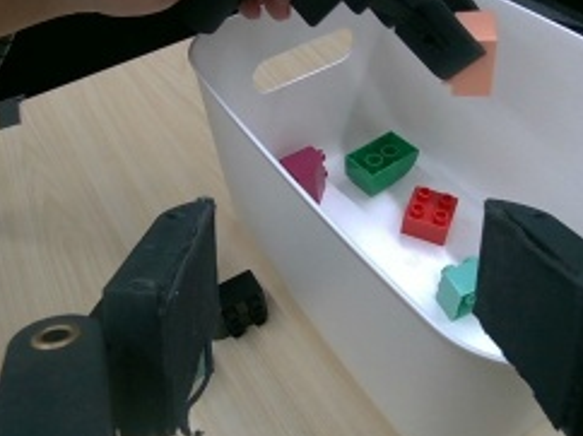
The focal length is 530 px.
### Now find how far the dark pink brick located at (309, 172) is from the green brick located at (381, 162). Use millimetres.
57 mm.

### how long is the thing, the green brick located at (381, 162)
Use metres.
0.054 m.

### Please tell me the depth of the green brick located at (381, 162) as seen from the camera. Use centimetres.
39.7 cm.

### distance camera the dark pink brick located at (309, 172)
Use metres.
0.383 m.

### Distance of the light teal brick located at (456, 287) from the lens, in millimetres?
309 mm.

